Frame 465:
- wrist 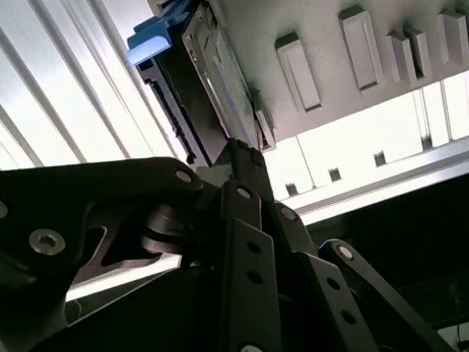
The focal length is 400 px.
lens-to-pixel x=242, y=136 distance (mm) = 202
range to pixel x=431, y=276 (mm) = 1057
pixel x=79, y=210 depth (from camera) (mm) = 84
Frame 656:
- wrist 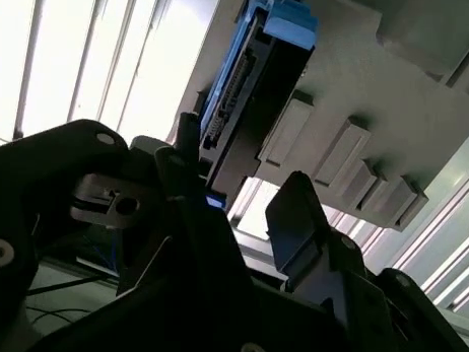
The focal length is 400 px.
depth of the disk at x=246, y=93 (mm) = 146
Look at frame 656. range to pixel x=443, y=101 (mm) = 295
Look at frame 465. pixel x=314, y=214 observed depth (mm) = 381
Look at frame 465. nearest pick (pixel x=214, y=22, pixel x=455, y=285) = pixel x=214, y=22
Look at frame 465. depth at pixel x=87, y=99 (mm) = 323
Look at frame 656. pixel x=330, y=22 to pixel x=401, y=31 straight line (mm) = 136
